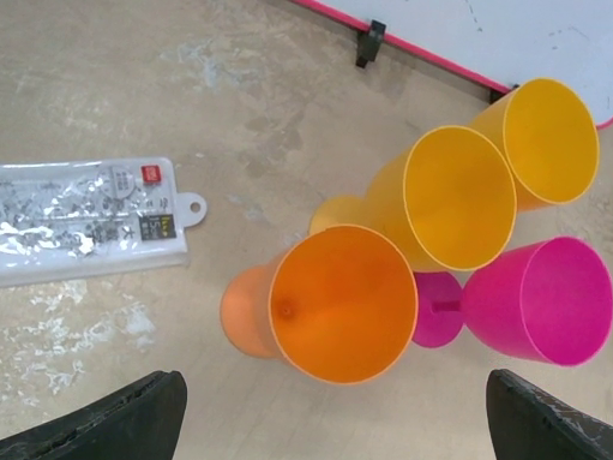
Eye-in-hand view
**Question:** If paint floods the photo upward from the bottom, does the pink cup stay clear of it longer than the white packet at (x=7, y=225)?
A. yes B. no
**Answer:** B

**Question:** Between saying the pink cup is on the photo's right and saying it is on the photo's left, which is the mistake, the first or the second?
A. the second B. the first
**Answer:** A

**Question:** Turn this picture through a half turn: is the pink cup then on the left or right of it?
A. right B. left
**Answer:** B

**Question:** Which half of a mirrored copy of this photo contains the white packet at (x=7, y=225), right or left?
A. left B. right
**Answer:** B

